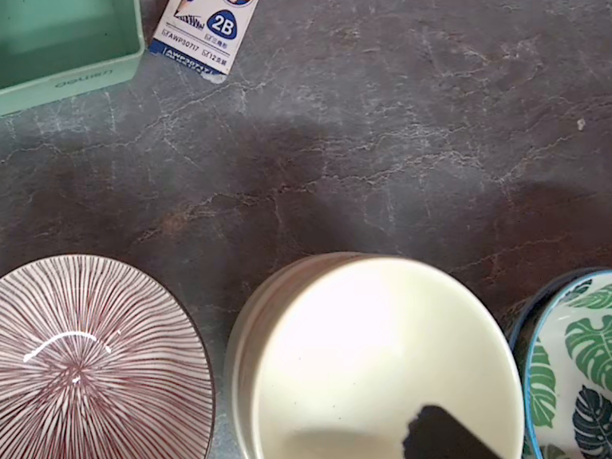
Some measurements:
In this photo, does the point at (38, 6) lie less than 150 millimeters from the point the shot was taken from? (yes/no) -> no
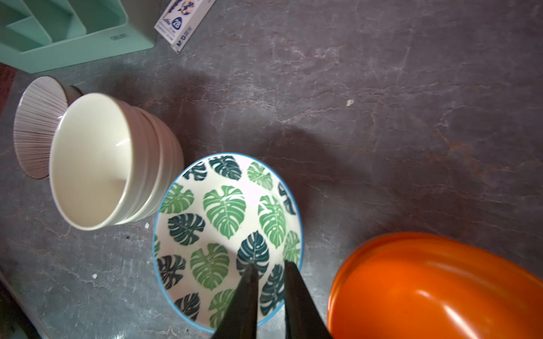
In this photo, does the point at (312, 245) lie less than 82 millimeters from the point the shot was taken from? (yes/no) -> no
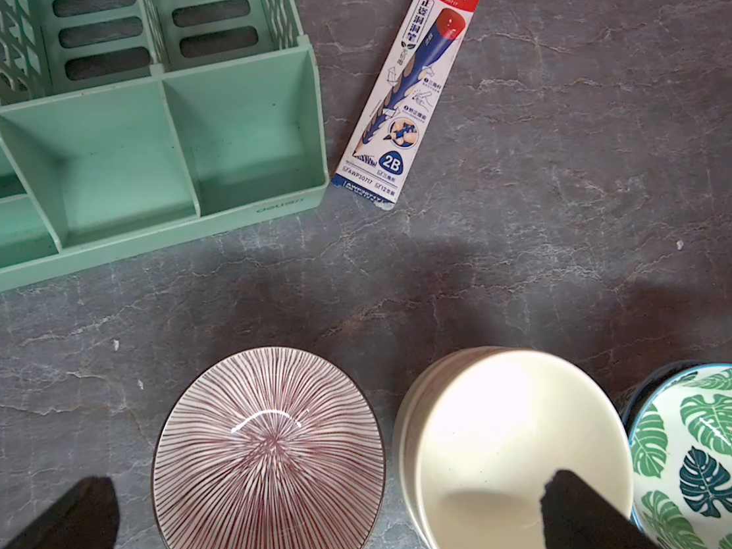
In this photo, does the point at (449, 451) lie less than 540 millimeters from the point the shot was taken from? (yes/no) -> yes
